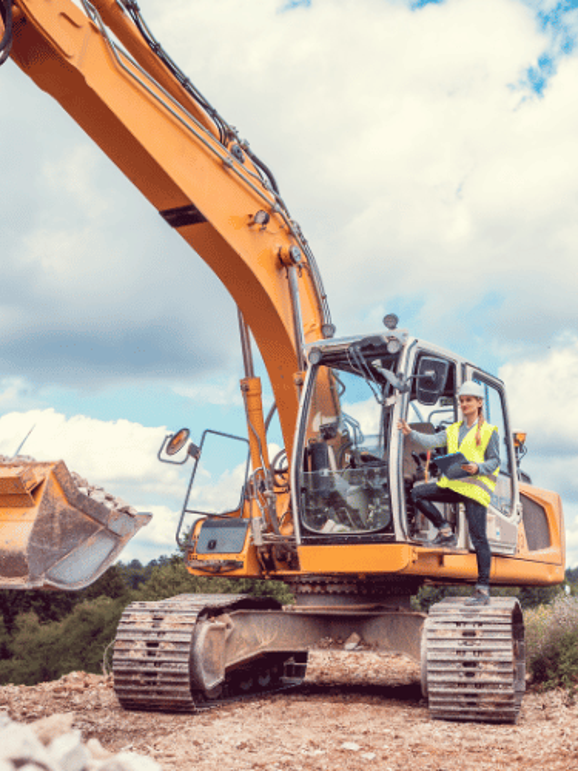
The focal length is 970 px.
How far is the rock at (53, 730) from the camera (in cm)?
352.3
